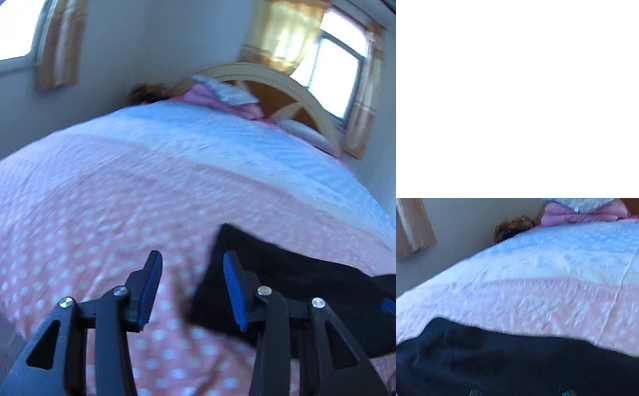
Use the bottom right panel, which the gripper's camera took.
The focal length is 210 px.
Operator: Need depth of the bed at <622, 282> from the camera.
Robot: ~0.357 metres
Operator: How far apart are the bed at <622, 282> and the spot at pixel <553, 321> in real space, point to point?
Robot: ~0.166 metres
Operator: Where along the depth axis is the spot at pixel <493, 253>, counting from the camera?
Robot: ~0.889 metres
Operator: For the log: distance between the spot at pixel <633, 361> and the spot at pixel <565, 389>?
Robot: ~0.069 metres
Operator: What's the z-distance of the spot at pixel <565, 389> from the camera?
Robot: ~0.158 metres
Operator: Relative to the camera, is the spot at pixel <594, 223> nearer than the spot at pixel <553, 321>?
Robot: no
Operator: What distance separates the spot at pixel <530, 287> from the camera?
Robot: ~0.432 metres
